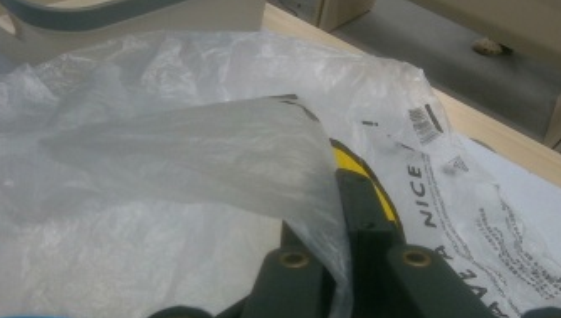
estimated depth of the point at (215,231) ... 10.0 in
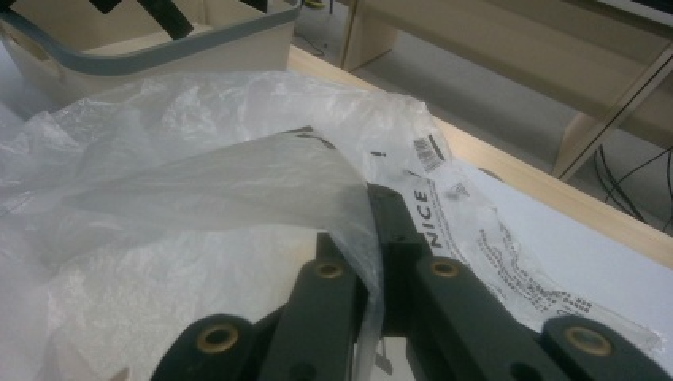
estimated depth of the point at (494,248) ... 11.1 in
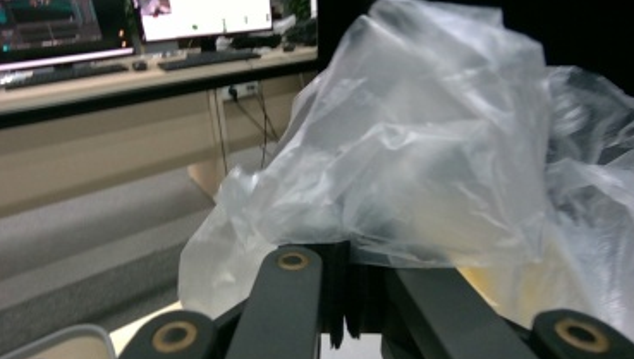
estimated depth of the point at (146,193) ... 84.2 in
